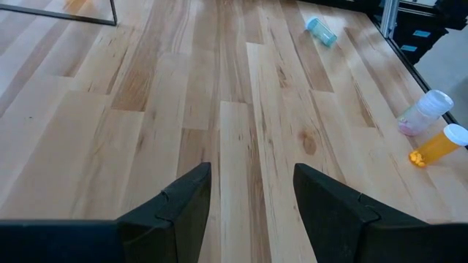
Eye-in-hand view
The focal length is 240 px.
(1) In the direction the gripper is pointing, how far off is the orange bottle at <450, 139> (centimeters)? Format: JSON
Solution: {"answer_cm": 14.7}
(2) State the distance between the gripper fingertips and the white bottle at <434, 103>. In centimeters, please. Format: JSON
Solution: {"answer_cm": 30.7}
(3) How far to the left or right of where the gripper is pointing is the orange bottle at <450, 139> (centimeters)? Format: JSON Count right as positive.
Solution: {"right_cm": 22.9}
